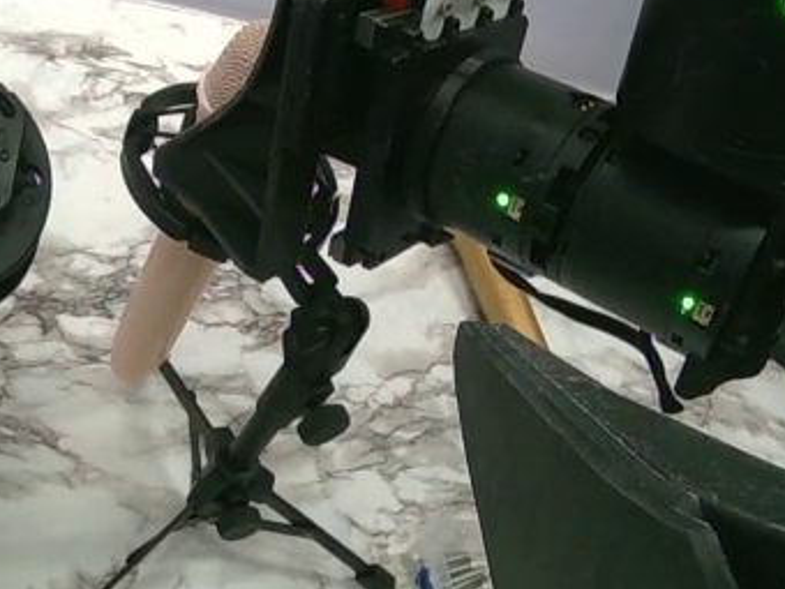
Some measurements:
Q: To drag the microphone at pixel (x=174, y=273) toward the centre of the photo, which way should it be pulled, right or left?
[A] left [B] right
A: B
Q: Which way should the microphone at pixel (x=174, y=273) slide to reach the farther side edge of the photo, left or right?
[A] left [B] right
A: B
